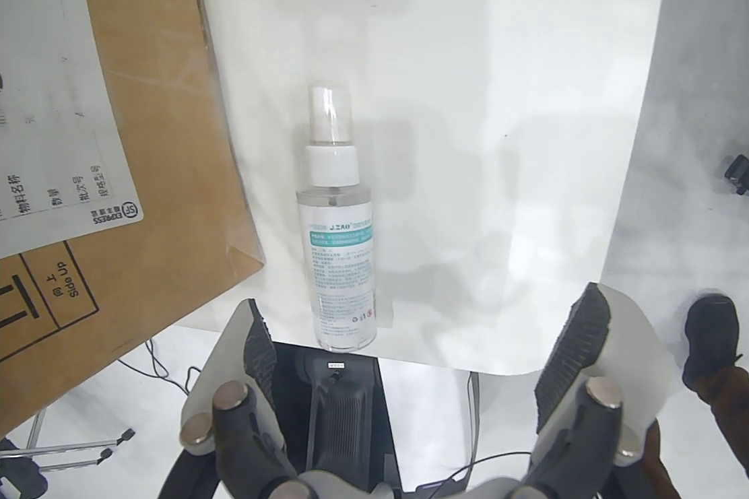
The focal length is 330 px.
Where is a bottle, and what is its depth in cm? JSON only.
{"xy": [335, 211], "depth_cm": 16.0}
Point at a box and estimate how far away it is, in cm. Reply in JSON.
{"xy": [77, 302], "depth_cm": 12.1}
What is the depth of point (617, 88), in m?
0.136
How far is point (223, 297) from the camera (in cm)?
25.0
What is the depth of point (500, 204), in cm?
17.2
